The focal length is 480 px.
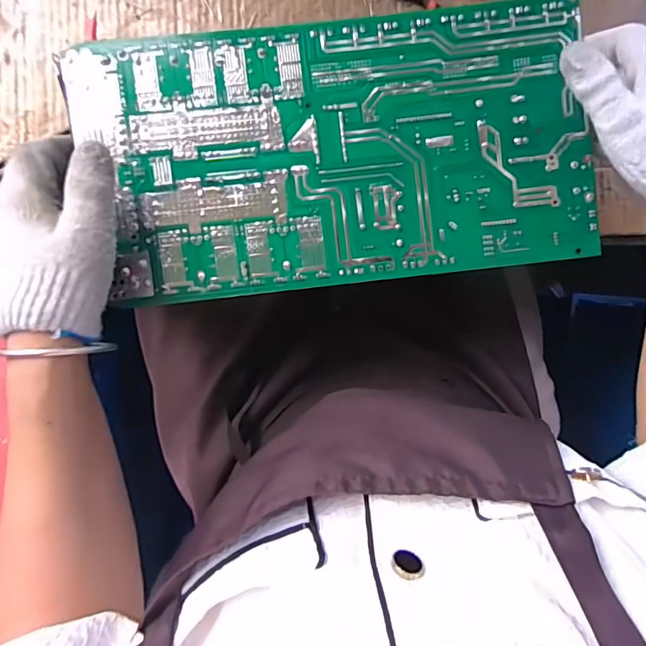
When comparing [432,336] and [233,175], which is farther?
[432,336]

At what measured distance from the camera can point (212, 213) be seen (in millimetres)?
341

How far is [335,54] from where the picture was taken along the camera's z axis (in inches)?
12.56

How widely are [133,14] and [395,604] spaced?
43.1 cm

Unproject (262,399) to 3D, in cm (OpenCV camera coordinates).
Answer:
(-6.3, 8.0, 53.2)

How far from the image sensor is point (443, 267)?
0.340 metres

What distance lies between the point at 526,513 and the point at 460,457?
40 mm

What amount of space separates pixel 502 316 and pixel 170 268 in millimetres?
373

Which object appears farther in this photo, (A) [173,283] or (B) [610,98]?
(A) [173,283]

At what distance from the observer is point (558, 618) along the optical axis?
0.198m

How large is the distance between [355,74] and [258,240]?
137 mm

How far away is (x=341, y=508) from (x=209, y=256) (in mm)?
190

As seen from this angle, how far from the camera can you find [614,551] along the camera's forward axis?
0.703 ft

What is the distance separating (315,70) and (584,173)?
20.5 centimetres

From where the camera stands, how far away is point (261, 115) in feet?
1.078

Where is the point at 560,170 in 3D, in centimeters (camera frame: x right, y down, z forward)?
(17.1, -10.9, 32.1)

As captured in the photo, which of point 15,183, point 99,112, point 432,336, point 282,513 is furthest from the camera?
point 432,336

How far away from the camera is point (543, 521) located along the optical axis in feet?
0.733

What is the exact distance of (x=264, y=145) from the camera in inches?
13.05

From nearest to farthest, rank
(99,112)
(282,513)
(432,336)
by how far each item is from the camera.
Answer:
(282,513)
(99,112)
(432,336)

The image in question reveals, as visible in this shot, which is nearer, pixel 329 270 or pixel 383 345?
pixel 329 270

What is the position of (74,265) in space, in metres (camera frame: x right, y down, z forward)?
(-0.145, -0.035, 0.289)

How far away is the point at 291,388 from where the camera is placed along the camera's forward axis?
0.540 meters
